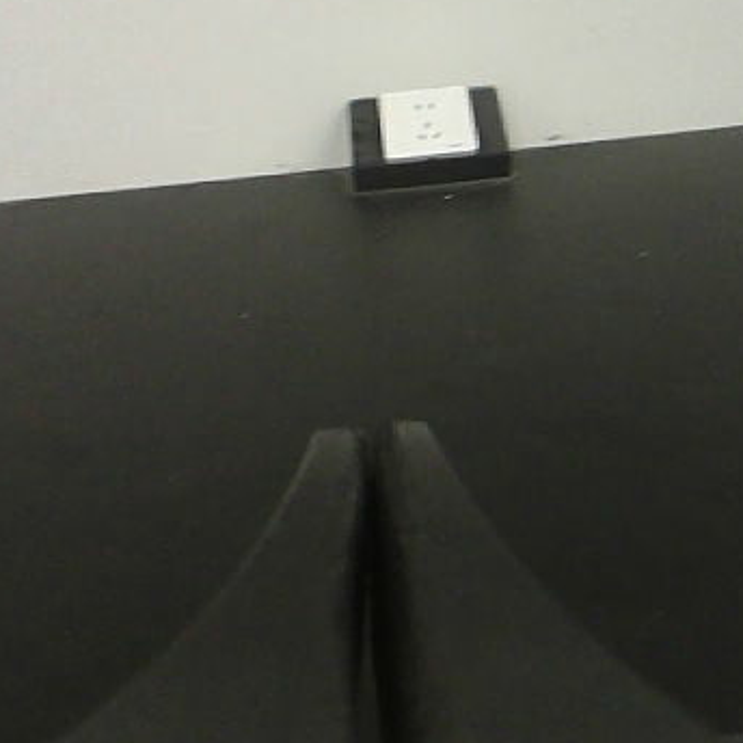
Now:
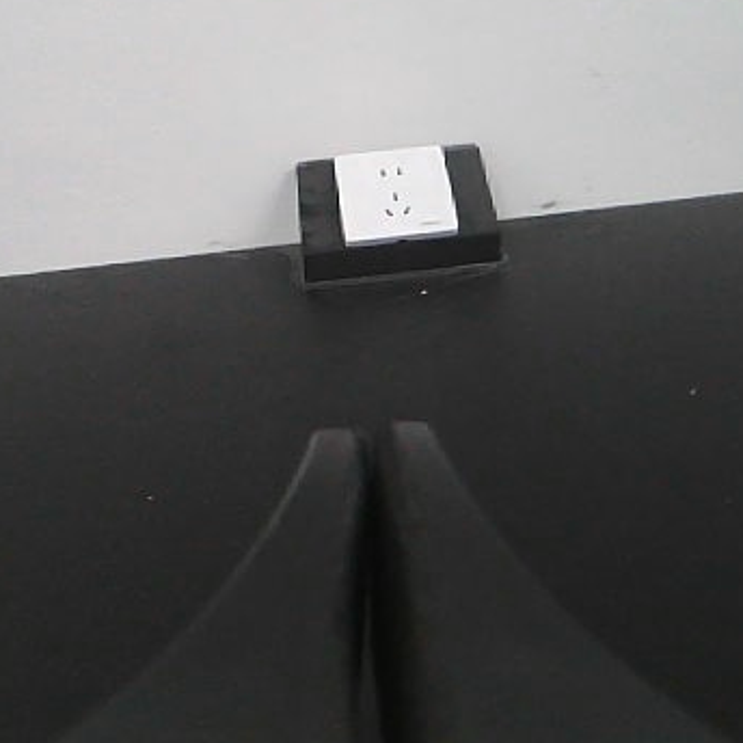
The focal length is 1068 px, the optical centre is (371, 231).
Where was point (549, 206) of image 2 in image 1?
[554, 138]
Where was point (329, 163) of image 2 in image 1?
[374, 100]
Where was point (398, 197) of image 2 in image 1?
[430, 126]
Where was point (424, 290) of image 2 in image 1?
[449, 196]
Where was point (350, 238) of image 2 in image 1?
[391, 157]
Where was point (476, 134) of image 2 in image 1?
[494, 76]
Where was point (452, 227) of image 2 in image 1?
[473, 148]
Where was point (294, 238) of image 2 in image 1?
[347, 162]
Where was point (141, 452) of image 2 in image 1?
[236, 293]
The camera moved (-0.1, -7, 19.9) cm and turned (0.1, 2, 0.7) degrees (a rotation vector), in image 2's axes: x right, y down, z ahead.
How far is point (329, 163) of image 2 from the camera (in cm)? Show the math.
Same point in image 1: (374, 100)
Lens distortion: small
With the camera's turn undone = (374, 100) rotated by (-0.1, -2, -0.7) degrees = (335, 102)
Shift in y = 102 - 163 = -61 px
Pixels from centre = 102 - 231 = -129 px
Depth = (focal length × move down - pixels from centre × move ahead) / shift = (1068 × (-7) - (-129) × 19.9) / (-61) = (-7476 - (-2567.1)) / (-61) = -4908.9 / (-61) = 80.5 cm
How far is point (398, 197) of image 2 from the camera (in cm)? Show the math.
Same point in image 1: (430, 126)
Lens distortion: small
With the camera's turn undone = (430, 126) rotated by (-0.1, -2, -0.7) degrees = (391, 128)
Shift in y = 128 - 197 = -69 px
Pixels from centre = 128 - 231 = -103 px
Depth = (focal length × move down - pixels from centre × move ahead) / shift = (1068 × (-7) - (-103) × 19.9) / (-69) = (-7476 - (-2049.7)) / (-69) = -5426.3 / (-69) = 78.6 cm
